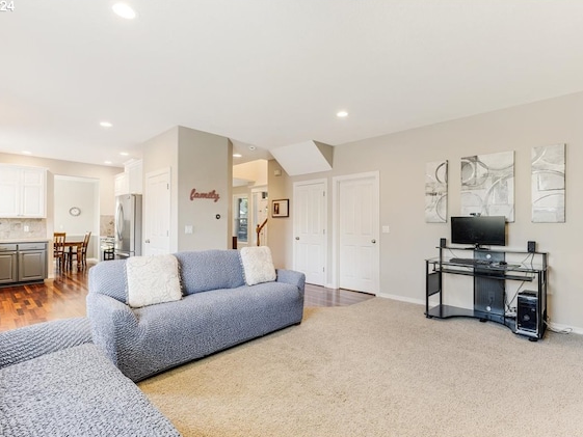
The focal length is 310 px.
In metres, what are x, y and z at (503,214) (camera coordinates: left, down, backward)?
(-2.64, -0.05, -3.82)

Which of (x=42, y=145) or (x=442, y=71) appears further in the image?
(x=42, y=145)

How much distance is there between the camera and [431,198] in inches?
175

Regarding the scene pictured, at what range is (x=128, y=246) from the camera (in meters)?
5.60

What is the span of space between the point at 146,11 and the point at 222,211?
3304 millimetres

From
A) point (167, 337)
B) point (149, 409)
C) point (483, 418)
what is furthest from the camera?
point (167, 337)

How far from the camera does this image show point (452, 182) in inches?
168

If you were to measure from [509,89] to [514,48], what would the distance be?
94 centimetres

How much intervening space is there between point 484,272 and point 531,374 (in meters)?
1.51

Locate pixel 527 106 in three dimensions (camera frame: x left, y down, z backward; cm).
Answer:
(-283, -134, -366)

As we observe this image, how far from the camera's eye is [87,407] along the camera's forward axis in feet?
3.97

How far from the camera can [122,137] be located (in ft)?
17.6

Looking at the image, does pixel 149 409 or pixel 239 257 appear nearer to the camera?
pixel 149 409

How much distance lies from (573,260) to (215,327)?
3868 mm

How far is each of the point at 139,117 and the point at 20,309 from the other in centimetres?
310

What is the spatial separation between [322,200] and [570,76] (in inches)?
149

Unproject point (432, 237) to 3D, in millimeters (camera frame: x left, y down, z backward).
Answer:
(-2049, 271, -4464)

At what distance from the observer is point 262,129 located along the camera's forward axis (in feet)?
15.7

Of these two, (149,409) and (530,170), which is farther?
(530,170)

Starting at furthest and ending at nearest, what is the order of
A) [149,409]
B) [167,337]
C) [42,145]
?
[42,145] → [167,337] → [149,409]

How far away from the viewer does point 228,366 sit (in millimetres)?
2589

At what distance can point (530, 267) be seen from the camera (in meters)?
3.56

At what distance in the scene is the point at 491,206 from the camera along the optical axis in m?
3.91
